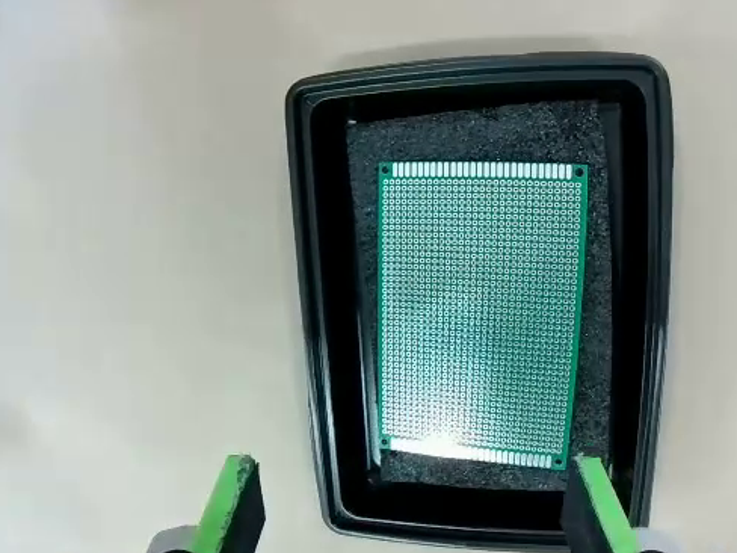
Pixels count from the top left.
> How much distance lies between the tray at x=314, y=286 and pixel x=677, y=440, point to point in cm? Reply in plain English.
It's about 16.6 centimeters.
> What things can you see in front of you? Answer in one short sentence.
I can see a black tray, a dark foam sheet and a green circuit board, with gripper fingers at the bottom edge.
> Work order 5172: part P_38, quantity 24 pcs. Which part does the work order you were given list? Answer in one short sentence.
The work order lists part P_38.
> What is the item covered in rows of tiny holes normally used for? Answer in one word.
Electronics
> Is it more than 8 centimeters from the camera to pixel x=302, y=180? (Y/N)
Y.
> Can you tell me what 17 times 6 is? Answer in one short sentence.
17 times 6 is 102.
> which is deeper pixel x=88, y=435 or the tray at x=314, y=286
Reply in plain English.
Pixel x=88, y=435 is the more distant one.
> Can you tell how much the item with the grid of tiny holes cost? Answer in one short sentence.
No, I can't tell its price from the photo.
